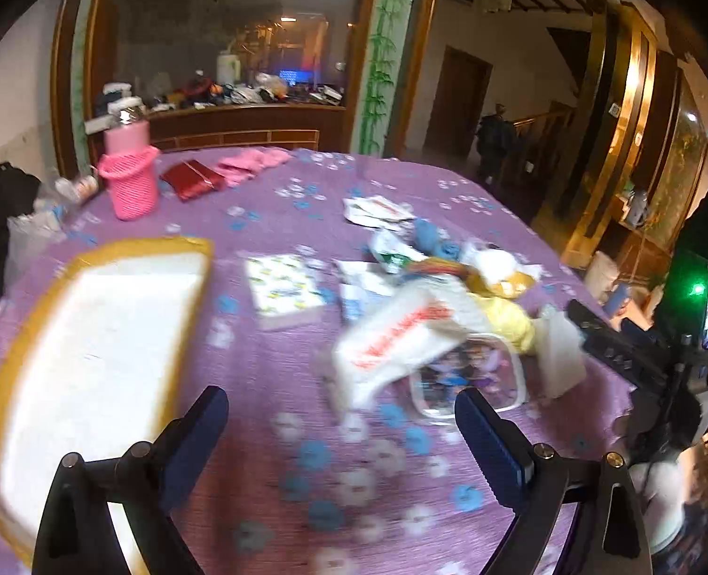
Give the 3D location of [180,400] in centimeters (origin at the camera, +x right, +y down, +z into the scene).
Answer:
(-11.7, 7.5, 15.8)

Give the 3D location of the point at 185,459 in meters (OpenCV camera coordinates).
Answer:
(-0.051, 0.052, 0.065)

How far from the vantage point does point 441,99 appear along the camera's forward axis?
3777 mm

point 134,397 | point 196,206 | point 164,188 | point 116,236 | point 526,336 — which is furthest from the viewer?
point 164,188

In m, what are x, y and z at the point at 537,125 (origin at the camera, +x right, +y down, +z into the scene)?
(2.170, -1.947, 2.505)

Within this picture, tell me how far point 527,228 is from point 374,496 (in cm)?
59.2

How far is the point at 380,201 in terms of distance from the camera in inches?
17.85

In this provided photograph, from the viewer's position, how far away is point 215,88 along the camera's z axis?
0.88 meters

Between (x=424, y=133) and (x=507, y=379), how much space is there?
485.3 centimetres

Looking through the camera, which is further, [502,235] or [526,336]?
[502,235]

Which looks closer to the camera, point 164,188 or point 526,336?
point 526,336

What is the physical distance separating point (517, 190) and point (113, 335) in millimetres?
3447

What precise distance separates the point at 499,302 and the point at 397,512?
19.7cm

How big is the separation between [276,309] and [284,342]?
27 millimetres

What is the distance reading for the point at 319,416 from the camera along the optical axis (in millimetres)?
181

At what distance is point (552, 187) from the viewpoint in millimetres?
1791

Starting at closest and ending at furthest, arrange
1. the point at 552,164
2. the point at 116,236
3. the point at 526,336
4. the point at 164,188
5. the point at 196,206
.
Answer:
1. the point at 526,336
2. the point at 116,236
3. the point at 196,206
4. the point at 164,188
5. the point at 552,164

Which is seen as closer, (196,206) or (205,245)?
(205,245)

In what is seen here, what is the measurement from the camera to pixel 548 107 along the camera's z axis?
3297 millimetres

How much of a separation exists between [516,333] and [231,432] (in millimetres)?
249

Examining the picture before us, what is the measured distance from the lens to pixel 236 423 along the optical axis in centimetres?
16.1

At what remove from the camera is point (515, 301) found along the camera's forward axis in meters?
0.33

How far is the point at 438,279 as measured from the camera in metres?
0.20
